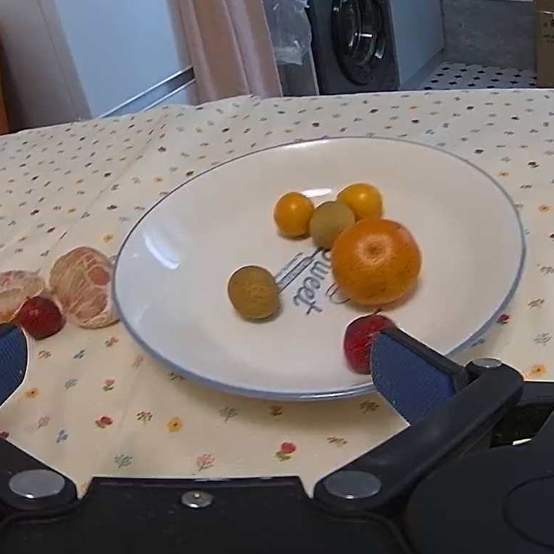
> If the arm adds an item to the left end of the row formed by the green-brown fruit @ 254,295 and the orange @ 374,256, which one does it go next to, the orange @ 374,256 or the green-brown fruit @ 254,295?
The green-brown fruit.
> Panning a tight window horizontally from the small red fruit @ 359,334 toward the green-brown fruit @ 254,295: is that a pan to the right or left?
Left.
